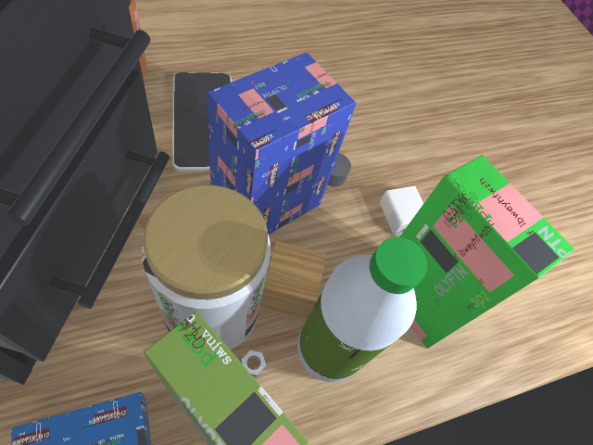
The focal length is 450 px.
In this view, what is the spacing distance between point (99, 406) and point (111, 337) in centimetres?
6.6

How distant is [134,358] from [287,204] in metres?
0.194

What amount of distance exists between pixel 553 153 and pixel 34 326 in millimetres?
611

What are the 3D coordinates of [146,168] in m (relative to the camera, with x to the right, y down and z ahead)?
(-0.154, -0.056, 0.460)

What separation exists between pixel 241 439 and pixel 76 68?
24.6cm

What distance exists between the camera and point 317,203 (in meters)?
0.483

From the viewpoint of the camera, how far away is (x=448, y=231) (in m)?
0.329

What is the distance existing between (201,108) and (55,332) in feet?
0.943

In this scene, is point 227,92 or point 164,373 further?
point 227,92

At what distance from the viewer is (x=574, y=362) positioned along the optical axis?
0.444 metres

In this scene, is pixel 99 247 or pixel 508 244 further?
pixel 99 247

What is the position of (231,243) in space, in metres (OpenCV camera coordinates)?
(-0.042, 0.013, 0.288)

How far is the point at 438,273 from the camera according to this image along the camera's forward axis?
1.185 feet

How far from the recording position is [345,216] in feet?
1.608

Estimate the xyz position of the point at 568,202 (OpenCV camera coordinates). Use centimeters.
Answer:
(33.2, -2.4, 54.6)

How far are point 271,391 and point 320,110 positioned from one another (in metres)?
0.241

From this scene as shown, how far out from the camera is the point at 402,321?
0.281 meters

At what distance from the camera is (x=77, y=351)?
0.383 meters

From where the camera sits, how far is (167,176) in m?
0.483

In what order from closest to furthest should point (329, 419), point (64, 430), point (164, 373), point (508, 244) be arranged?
point (164, 373)
point (508, 244)
point (64, 430)
point (329, 419)

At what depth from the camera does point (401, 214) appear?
47.0cm

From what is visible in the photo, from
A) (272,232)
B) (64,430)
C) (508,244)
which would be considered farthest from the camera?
(272,232)

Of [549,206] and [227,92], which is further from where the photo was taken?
[549,206]
